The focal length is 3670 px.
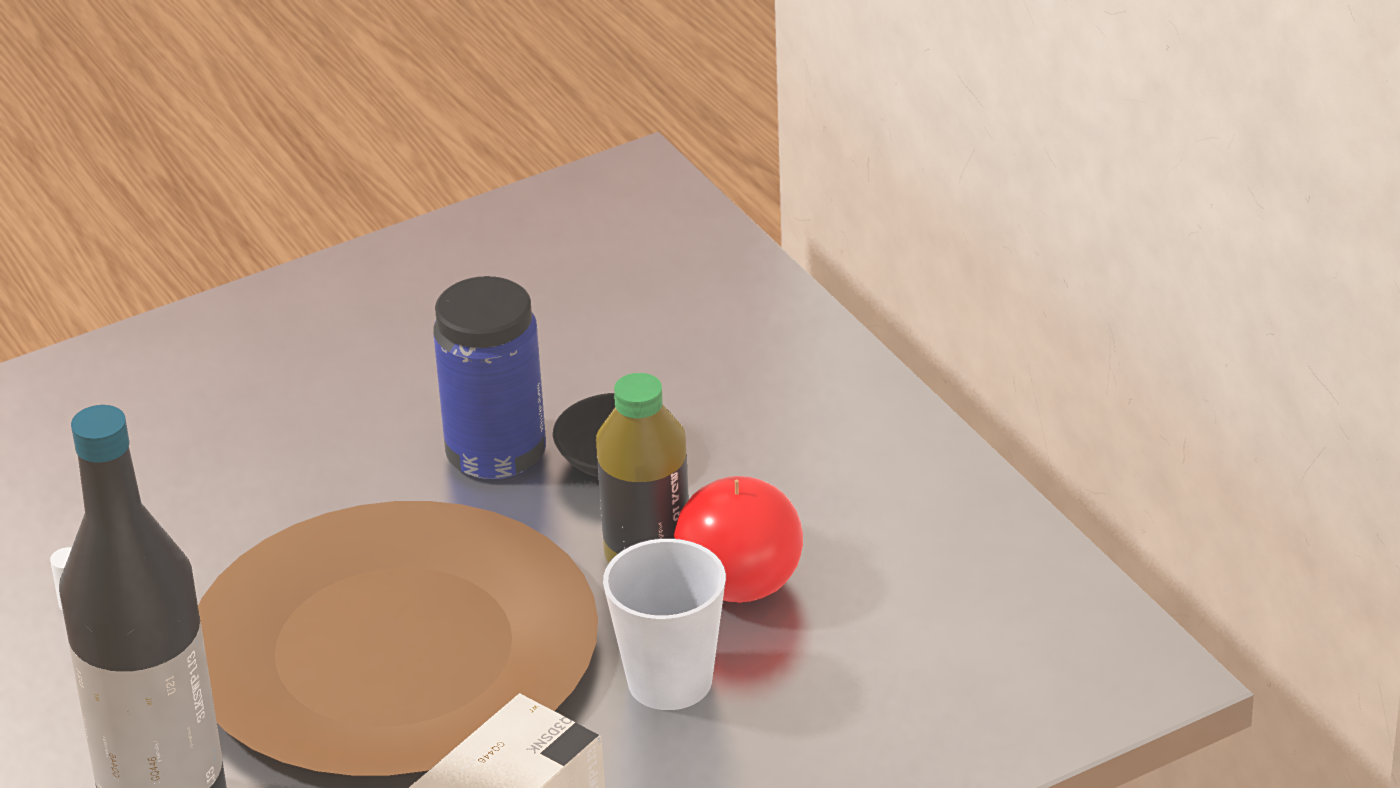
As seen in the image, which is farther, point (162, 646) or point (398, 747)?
point (398, 747)

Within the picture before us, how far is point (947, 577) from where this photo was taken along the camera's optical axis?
235.3 centimetres

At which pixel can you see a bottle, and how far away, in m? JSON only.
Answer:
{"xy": [134, 628], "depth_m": 2.066}

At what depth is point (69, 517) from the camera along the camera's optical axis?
95.75 inches

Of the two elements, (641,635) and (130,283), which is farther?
(130,283)

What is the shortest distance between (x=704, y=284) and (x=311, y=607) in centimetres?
42.5

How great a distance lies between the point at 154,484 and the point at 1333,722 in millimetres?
796

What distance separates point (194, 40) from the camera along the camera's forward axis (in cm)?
452.7

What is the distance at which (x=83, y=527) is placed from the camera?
2.060 meters

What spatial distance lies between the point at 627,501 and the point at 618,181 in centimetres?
45.2

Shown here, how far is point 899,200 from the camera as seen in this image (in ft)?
8.875

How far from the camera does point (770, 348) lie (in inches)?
100.42

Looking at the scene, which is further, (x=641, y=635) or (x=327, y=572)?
(x=327, y=572)

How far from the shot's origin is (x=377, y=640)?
2.318 metres

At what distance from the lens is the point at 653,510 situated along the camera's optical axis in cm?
233.0

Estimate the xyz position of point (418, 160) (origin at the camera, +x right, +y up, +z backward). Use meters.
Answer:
(-0.330, 0.273, -4.301)

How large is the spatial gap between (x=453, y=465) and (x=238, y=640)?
8.48 inches

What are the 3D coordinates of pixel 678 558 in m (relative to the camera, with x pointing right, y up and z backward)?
(-0.013, -0.101, -2.264)

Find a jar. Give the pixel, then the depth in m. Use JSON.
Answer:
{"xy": [489, 377], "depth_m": 2.388}
